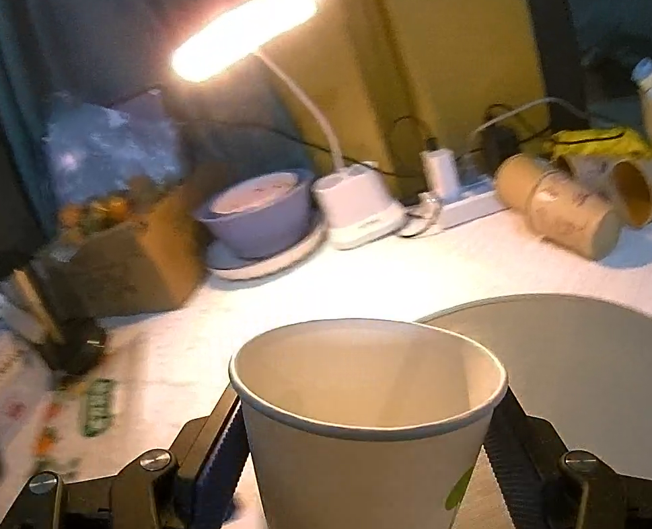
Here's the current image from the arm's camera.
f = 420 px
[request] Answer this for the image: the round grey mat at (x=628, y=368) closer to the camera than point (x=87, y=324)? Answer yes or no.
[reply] yes
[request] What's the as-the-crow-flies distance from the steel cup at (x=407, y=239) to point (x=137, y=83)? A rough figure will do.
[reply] I can't answer that: there isn't a steel cup in the photo.
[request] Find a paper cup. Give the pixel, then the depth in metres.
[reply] (x=366, y=456), 0.07 meters
